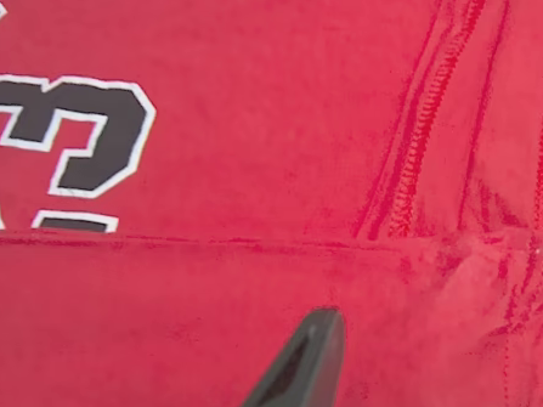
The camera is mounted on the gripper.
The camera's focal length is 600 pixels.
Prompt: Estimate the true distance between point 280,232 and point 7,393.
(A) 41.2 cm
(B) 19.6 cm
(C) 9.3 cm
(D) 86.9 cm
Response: C

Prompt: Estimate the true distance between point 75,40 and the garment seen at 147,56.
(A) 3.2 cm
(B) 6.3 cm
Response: A

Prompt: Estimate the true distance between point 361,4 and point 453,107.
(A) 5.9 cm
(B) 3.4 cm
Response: A

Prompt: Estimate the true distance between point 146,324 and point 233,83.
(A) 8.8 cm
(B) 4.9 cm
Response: A

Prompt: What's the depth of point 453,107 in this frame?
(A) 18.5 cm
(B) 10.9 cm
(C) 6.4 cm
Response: A

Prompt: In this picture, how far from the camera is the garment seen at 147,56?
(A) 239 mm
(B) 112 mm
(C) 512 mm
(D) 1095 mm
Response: A

